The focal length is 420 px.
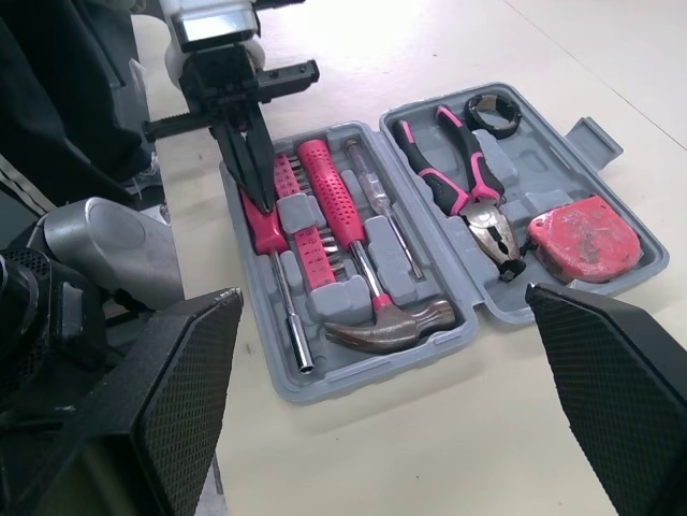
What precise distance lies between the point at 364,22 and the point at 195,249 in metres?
0.326

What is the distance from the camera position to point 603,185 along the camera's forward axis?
0.939 ft

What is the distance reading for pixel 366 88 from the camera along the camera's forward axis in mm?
397

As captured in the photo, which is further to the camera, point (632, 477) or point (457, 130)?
point (457, 130)

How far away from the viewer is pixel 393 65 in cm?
41.6

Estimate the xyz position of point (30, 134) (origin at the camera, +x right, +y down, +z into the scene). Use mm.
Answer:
(-588, -232, 789)

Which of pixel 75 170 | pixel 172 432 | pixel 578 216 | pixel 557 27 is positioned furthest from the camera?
pixel 75 170

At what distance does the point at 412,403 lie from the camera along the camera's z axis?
0.782ft

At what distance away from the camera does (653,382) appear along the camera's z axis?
0.062 meters

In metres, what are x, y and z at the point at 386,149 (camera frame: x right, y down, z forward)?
(0.033, -0.084, 0.328)

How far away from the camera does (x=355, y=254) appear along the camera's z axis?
0.277m

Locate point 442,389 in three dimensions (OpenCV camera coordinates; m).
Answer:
(0.056, 0.075, 0.242)

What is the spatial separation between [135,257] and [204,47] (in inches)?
9.88

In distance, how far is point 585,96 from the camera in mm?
378

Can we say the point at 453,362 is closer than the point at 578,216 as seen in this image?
Yes

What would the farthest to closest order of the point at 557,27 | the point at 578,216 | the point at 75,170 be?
the point at 75,170 → the point at 557,27 → the point at 578,216

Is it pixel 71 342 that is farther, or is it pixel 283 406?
pixel 71 342

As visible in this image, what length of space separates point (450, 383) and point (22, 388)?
0.865 ft

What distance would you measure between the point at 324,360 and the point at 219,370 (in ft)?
0.536

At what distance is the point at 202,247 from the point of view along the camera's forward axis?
304mm

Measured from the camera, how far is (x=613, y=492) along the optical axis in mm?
72

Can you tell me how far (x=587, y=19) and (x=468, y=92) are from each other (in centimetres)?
21.6

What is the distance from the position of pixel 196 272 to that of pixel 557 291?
9.88 inches
